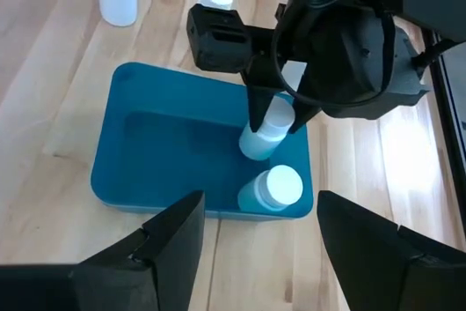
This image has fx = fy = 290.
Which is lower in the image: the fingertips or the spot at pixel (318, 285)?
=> the spot at pixel (318, 285)
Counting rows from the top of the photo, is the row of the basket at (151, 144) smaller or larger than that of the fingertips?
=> smaller
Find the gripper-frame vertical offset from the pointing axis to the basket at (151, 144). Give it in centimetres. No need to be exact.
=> down 4
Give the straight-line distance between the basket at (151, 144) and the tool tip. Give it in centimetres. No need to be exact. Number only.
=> 22
